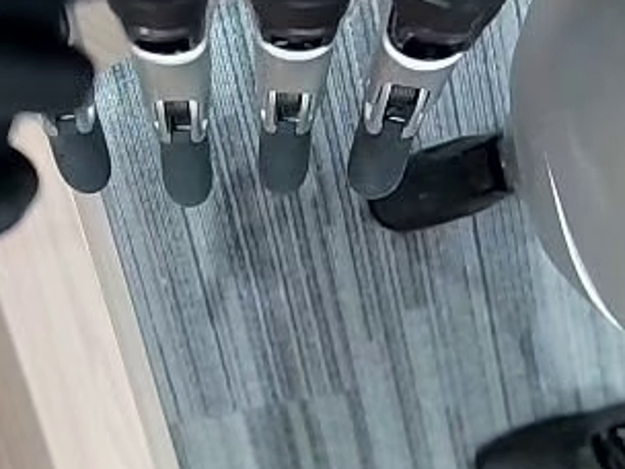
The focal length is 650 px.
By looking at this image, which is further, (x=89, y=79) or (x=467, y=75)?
(x=467, y=75)

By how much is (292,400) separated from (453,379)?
0.146 m

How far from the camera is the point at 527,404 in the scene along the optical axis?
61.8 cm

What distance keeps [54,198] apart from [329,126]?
0.813 feet

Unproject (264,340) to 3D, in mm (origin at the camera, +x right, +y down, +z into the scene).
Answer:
(-45, 100, 610)

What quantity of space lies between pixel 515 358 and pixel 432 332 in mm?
74

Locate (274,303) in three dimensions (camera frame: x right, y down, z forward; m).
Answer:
(-0.036, 0.064, 0.609)

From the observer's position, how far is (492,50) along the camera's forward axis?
0.620 m

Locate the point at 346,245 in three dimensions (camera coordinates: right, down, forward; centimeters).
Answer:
(2.9, 1.1, 60.7)

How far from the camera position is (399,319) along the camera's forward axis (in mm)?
612

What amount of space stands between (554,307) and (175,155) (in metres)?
0.514

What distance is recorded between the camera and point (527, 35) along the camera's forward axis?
0.732 feet

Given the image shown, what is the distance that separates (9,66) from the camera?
0.060m

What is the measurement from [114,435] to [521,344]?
1.222 feet

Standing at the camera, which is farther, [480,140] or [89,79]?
[480,140]

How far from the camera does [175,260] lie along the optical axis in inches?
23.77

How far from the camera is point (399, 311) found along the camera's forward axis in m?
0.612

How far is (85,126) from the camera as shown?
0.143m

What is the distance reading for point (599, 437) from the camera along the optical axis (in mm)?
598

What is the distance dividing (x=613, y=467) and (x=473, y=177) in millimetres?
270
